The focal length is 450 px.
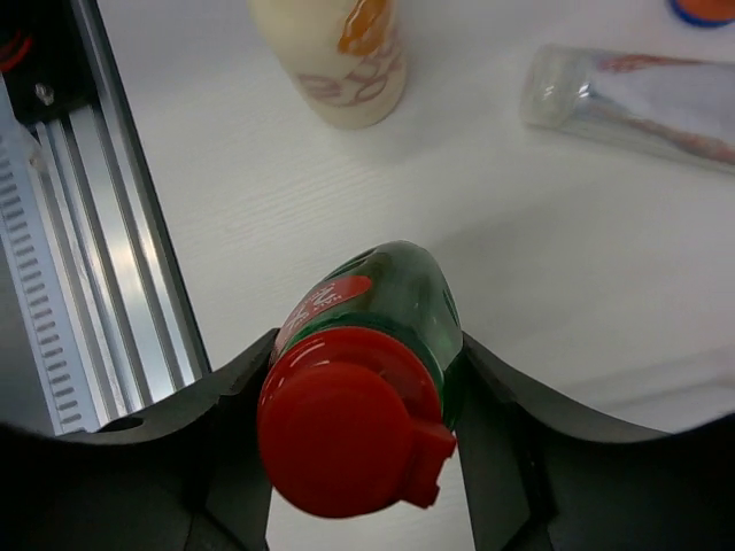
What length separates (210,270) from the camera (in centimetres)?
34.2

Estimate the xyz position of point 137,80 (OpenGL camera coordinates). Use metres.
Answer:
(-0.189, 0.161, -0.358)

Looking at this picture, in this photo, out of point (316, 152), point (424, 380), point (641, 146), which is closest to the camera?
point (424, 380)

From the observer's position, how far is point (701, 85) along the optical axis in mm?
273

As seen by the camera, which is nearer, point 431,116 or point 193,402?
point 193,402

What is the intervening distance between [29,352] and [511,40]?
0.447 m

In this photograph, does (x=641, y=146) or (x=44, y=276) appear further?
(x=44, y=276)

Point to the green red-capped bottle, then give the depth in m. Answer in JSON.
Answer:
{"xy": [403, 301], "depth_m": 0.107}

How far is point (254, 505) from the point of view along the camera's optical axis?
102mm

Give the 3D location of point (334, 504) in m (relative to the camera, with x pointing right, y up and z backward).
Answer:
(-0.006, -0.037, -0.075)

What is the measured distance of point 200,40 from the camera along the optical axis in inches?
13.83

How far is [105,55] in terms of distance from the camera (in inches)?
14.25

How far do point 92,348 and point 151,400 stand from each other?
0.214 ft

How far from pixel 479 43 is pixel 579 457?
33.1cm

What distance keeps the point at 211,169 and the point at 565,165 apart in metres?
0.259

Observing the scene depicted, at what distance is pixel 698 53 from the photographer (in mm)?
298

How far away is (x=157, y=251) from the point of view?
1.147 feet

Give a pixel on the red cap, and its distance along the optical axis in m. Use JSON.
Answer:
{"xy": [345, 425], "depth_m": 0.074}

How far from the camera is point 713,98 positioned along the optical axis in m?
0.274
